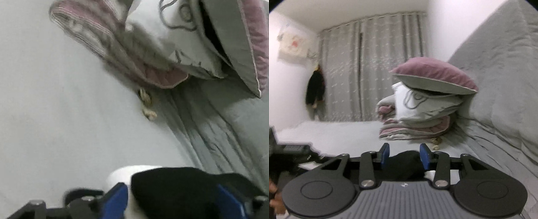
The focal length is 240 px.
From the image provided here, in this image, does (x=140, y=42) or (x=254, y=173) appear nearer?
(x=254, y=173)

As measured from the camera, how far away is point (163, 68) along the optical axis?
713 millimetres

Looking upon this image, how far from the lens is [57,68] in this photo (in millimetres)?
428

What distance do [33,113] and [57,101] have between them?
6.5 centimetres

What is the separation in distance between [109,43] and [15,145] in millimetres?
481

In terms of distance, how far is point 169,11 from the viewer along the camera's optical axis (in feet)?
1.90

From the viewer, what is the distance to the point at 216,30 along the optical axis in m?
0.57

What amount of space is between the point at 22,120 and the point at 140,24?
0.39 metres

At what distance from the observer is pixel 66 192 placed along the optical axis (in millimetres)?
246

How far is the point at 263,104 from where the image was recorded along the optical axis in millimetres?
588

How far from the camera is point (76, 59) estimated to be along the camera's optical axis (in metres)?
0.53

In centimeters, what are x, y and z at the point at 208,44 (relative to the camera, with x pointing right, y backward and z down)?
(20.8, -64.5, -19.5)

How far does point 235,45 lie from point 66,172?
0.51 m

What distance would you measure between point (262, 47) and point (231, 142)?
0.904ft

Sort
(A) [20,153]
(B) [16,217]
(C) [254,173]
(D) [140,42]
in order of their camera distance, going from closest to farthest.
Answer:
(B) [16,217], (A) [20,153], (C) [254,173], (D) [140,42]

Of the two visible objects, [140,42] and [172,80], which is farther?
[172,80]

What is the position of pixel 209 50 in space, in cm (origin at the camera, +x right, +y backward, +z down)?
(22.2, -66.8, -18.1)

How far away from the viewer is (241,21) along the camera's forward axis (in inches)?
18.94

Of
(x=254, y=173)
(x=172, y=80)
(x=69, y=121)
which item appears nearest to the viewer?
(x=69, y=121)

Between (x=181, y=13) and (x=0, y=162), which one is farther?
(x=181, y=13)

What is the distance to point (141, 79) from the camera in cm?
72.9

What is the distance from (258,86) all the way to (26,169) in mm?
624

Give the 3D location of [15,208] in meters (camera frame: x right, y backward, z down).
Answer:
(-0.114, -0.183, 0.086)
